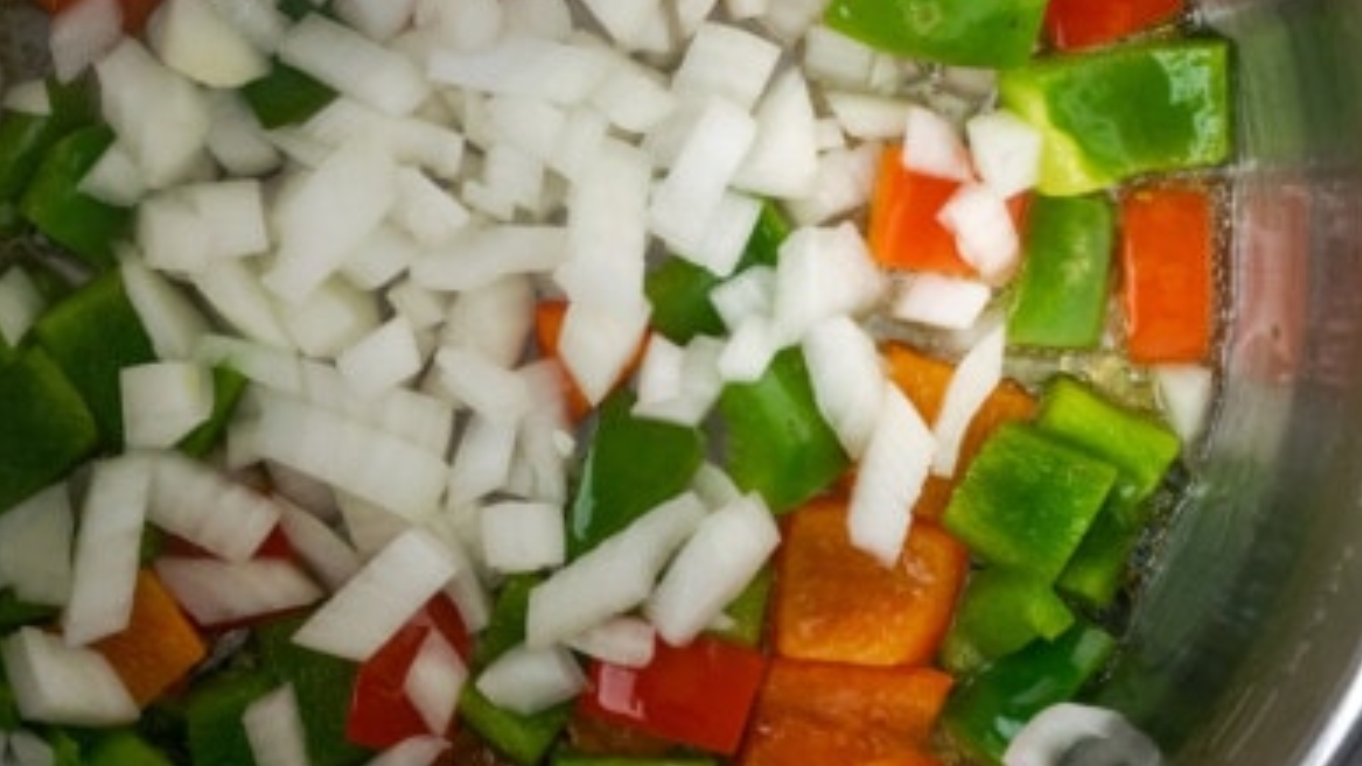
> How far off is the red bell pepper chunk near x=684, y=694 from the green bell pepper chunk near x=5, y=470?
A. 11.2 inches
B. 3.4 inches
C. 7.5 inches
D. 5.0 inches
B
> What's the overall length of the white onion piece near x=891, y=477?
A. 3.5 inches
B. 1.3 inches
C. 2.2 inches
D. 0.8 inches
D
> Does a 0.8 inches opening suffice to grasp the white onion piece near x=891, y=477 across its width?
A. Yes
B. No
A
